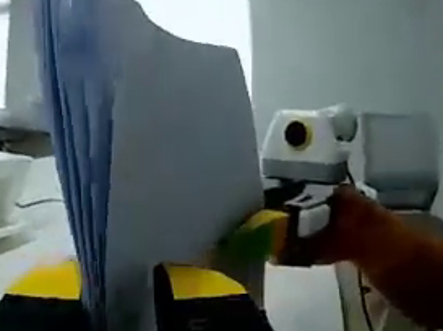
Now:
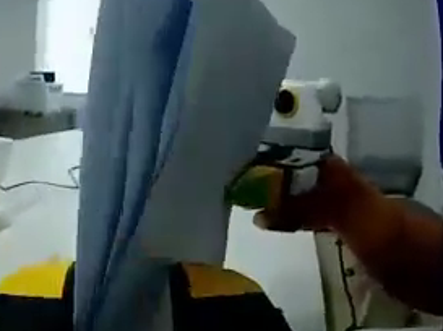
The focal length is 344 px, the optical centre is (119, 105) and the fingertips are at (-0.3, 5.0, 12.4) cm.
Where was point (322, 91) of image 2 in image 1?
[336, 119]
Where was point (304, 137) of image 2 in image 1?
[318, 170]
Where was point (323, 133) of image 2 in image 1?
[339, 165]
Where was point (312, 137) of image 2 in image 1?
[327, 169]
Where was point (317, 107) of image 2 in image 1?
[331, 137]
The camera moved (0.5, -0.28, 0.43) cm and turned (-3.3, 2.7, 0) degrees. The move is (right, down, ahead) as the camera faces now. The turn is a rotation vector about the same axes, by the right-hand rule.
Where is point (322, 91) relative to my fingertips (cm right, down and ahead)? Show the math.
In image 1: (336, 119)
Lens distortion: too large to triangulate
Estimated depth ≈ 28.9 cm
Right of the camera ≈ 19.5 cm
Down from the camera ≈ -1.3 cm
From the fingertips = (right, down, depth) - fingertips = (19.5, -1.3, 28.9) - (-0.3, 5.0, 12.4) = (19.8, -6.3, 16.5) cm
Between the fingers? no
